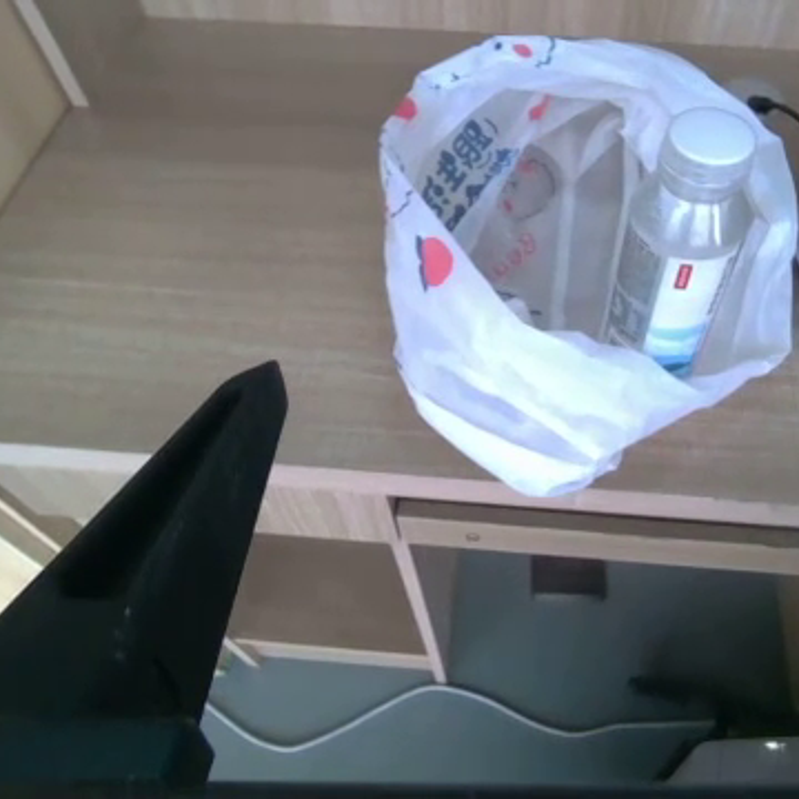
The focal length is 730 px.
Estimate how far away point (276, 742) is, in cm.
96.4
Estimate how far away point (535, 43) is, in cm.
48.2
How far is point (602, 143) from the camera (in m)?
0.563
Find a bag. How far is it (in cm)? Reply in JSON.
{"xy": [524, 129], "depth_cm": 53.0}
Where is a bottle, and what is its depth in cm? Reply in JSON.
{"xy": [691, 214], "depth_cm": 31.4}
